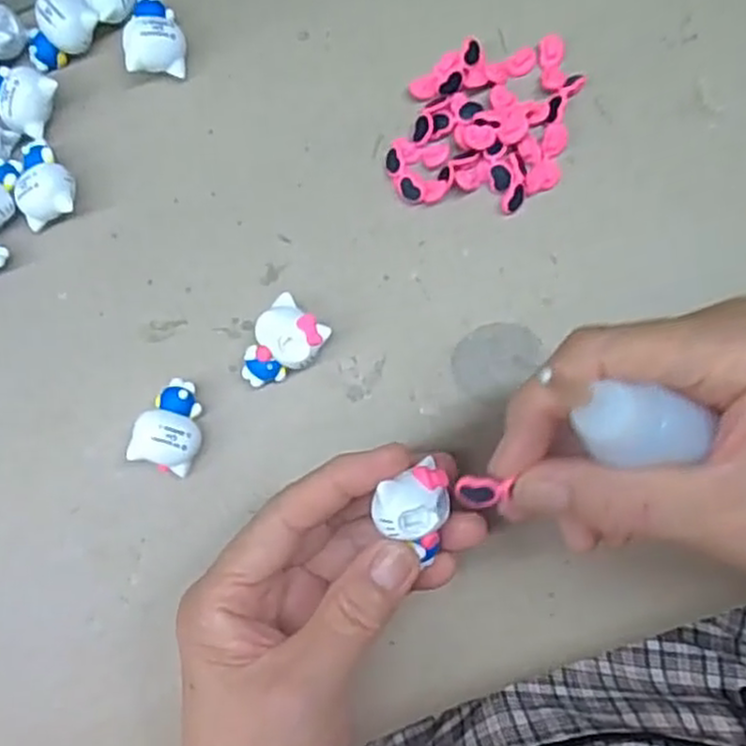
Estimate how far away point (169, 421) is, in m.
0.271
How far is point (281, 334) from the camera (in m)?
0.272
